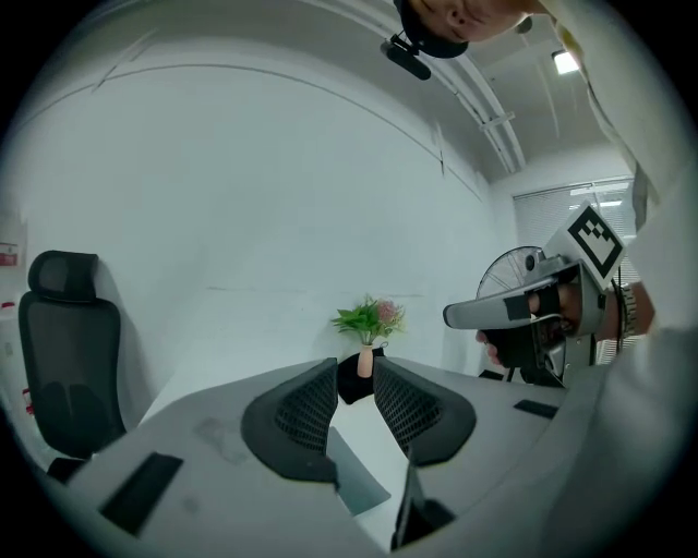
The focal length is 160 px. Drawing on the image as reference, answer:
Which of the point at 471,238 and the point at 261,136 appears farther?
the point at 471,238

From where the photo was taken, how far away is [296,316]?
22.70 inches

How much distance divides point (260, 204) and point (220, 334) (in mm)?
462

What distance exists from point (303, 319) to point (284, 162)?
0.608 metres

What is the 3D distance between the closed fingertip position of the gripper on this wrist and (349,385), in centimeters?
47.7

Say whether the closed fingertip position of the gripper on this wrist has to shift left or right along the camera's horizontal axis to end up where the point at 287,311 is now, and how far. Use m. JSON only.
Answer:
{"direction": "left", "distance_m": 0.238}

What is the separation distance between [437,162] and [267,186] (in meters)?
1.225

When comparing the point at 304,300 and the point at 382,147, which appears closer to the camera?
the point at 304,300

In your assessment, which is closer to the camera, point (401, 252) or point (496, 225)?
point (401, 252)

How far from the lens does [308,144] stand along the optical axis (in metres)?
0.573

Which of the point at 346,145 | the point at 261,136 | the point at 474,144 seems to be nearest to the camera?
the point at 261,136

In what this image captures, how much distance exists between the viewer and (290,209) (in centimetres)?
55.9

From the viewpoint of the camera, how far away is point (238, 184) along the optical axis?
0.463m

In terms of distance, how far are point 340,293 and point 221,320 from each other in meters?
0.442

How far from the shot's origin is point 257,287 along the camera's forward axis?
513mm

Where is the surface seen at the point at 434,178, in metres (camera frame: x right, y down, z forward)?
(0.584, -0.714, 0.993)

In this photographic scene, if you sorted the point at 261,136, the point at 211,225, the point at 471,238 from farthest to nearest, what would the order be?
the point at 471,238
the point at 261,136
the point at 211,225

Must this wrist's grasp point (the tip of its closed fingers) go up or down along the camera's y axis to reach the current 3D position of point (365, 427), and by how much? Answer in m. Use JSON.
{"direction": "down", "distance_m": 0.383}

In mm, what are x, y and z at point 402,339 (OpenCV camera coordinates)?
(274, 327, 838)

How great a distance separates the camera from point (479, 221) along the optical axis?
4.525 feet

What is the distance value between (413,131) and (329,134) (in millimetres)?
739

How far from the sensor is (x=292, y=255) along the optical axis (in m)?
0.569

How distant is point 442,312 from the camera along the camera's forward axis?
40.24 inches

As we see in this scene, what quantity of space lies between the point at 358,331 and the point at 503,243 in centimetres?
217.5

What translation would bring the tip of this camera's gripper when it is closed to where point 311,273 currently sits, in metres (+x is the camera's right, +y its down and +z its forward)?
(-0.159, -0.075, 0.494)

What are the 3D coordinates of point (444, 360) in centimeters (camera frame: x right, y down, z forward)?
(69.1, 61.0, 107.1)

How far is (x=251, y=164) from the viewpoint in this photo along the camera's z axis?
477 mm
